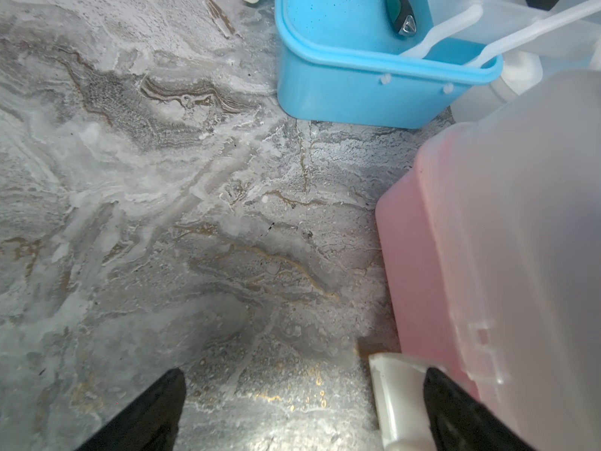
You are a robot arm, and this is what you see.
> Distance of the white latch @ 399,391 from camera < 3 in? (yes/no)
No.
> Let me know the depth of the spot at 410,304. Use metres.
0.156 m.
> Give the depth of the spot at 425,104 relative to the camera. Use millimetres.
It's roughly 186 mm from the lens.
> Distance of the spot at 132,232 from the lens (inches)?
It's roughly 6.4 in from the lens.
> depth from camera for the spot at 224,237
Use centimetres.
Estimated at 17.2 cm.
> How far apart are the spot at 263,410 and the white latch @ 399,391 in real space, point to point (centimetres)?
It comes to 8.3 cm.
